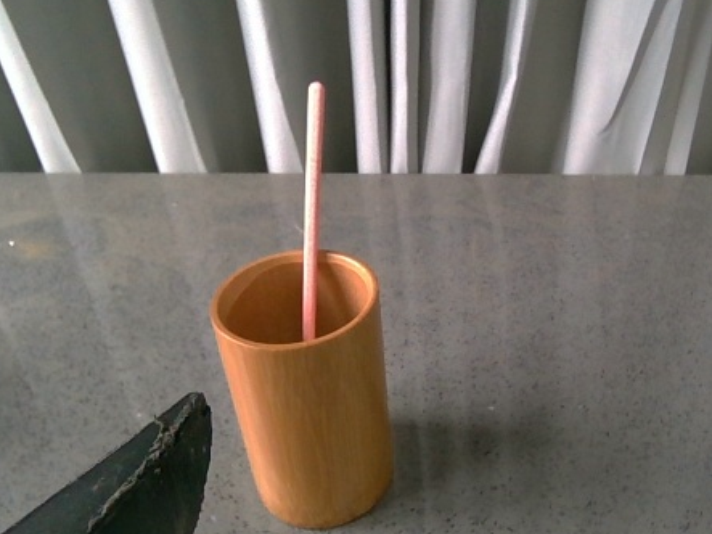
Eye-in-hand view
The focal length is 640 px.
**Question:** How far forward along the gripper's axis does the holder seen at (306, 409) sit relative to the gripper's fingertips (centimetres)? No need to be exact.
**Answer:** 15 centimetres

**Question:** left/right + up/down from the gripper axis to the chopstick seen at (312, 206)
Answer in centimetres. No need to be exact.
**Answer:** 7 centimetres to the left; 7 centimetres down

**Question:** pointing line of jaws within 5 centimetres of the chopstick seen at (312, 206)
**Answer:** no

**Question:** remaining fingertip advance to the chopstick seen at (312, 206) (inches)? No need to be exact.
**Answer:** 9 inches

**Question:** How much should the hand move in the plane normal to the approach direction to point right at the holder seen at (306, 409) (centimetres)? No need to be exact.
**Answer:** 6 centimetres to the left; 13 centimetres down

